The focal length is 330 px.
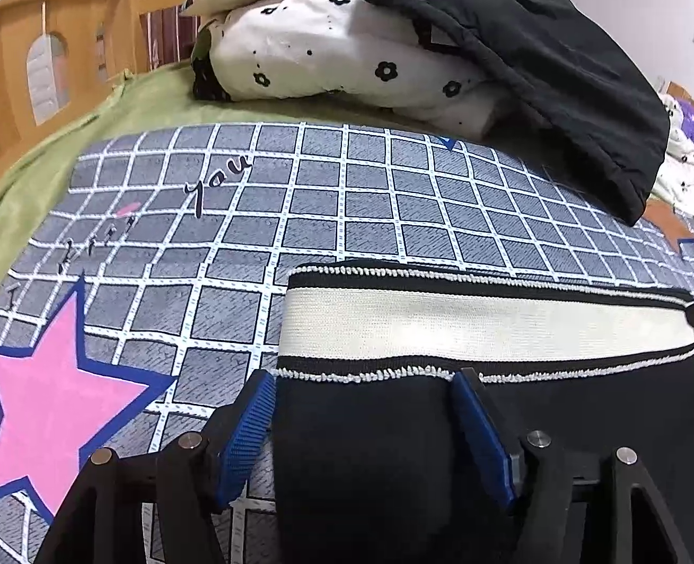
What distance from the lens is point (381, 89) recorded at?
0.350 metres

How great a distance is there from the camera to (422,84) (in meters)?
0.340

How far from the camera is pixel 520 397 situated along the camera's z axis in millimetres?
108

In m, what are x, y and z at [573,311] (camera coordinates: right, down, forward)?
(0.099, 0.012, 0.118)

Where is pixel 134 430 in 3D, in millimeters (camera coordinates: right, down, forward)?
(-103, 69, 120)

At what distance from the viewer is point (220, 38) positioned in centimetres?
34.2

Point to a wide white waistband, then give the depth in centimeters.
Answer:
(473, 329), 11.6 centimeters

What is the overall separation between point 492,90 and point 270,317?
1.329ft

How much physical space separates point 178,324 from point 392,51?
1.180ft

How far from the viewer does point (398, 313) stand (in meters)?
0.118

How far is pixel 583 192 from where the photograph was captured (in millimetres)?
322

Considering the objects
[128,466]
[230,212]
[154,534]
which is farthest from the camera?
[230,212]

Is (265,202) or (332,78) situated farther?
(332,78)

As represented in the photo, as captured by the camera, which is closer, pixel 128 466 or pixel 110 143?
pixel 128 466

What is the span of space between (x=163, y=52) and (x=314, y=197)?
2.009 meters

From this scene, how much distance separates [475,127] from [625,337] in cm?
35.2

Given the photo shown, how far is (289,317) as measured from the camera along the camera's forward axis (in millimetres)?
126

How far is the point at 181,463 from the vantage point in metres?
0.062
